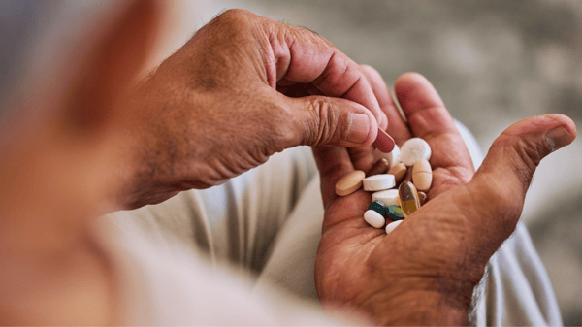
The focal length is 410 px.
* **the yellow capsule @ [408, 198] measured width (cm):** 1.0
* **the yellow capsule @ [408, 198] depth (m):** 0.243
